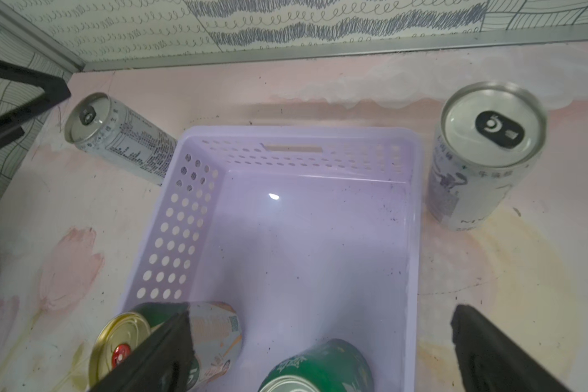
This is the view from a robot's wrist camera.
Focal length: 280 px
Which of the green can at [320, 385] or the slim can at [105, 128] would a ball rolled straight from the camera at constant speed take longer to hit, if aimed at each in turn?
the slim can
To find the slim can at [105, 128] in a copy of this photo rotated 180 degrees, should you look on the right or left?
right
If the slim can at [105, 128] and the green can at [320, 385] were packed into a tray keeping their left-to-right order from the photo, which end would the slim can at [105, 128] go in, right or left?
left
